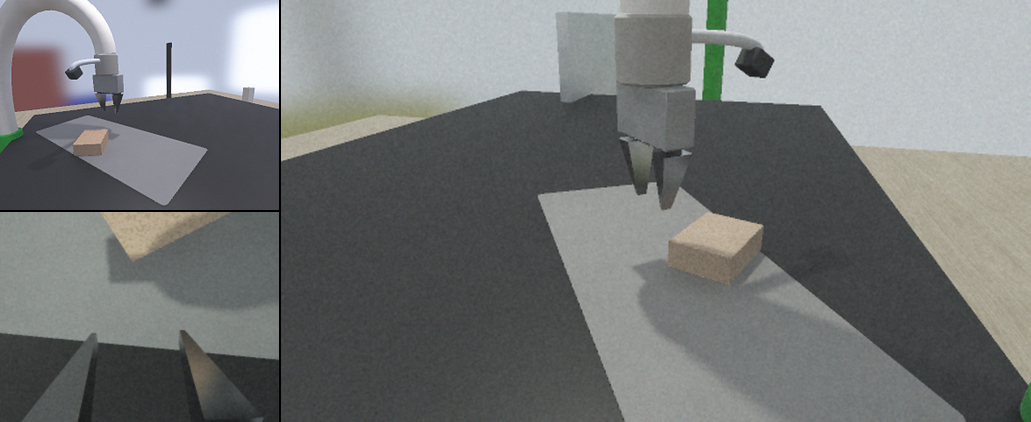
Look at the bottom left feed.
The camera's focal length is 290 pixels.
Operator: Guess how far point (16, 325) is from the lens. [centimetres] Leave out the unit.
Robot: 28.5
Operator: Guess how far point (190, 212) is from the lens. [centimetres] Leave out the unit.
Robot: 18.3
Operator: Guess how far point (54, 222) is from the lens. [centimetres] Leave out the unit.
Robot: 21.9
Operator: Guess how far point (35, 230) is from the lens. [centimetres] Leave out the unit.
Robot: 22.3
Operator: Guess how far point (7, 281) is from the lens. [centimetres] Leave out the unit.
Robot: 25.2
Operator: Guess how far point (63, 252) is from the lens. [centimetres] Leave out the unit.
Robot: 23.6
